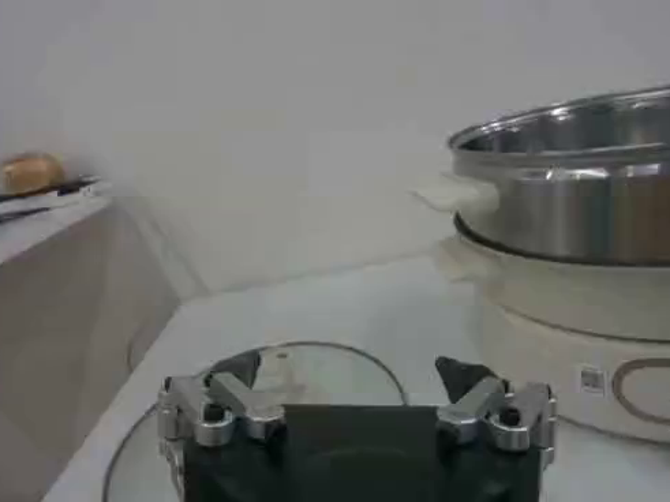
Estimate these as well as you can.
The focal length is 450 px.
Find the real distance, not the image one, between the steamer at 631,178 and the spot at pixel 344,184.
Answer: About 49.6 cm, straight-line.
What depth would a depth sensor at the camera report for the spot at pixel 344,184?
Answer: Its depth is about 73.0 cm.
Which would the camera see as farther away: the steamer at 631,178 or the cover at 304,375?
Answer: I think the cover.
Would the spot at pixel 643,57 be more than 200 cm from the camera in this shot?
Answer: No
Work out whether the spot at pixel 531,186 or the spot at pixel 221,163 is the more distant one.
Answer: Probably the spot at pixel 221,163.
Give the depth of the spot at pixel 576,460 relative to the camera.
Answer: Maybe 33.2 cm.
